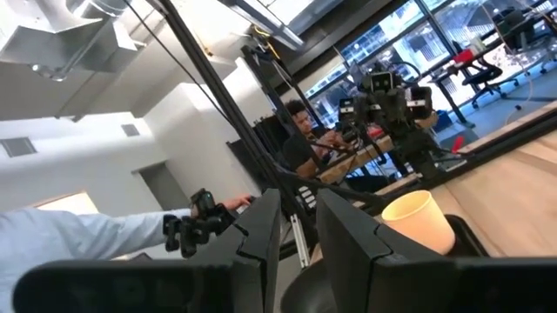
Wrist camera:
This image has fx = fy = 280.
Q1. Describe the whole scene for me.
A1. This is a tilted view of a bright indoor workspace, seen past the dark fingers of a gripper. A yellowish cup is near the gripper beside a wooden tabletop, with black robotic equipment further back. Someone in a light sleeve reaches in from the left, another person sits in the background, and large windows line the far side.

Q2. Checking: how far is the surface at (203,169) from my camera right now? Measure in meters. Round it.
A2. The surface at (203,169) sits about 4.3 meters away.

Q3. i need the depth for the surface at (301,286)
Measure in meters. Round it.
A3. I'd say 0.5 meters.

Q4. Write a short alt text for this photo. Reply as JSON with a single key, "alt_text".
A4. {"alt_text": "Tilted view past a black gripper toward a yellowish cup, with robot equipment and people in a bright workspace"}

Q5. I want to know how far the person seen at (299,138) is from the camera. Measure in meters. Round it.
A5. The depth is 2.1 meters.

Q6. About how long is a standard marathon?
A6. About 42 kilometres (26 miles)

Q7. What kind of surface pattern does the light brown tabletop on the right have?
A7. Wood grain

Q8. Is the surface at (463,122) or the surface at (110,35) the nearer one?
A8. That would be the surface at (110,35).

